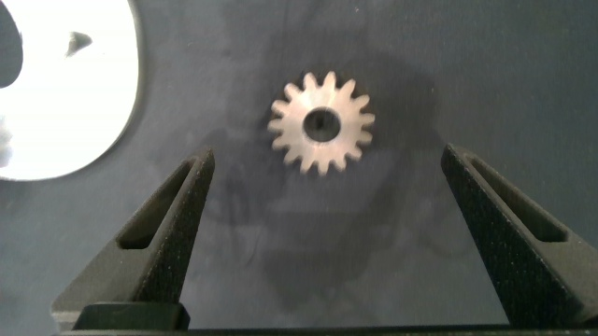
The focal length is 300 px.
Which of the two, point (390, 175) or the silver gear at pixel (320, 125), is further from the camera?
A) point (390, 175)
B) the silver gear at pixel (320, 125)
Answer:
A
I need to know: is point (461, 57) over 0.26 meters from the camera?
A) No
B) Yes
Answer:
A
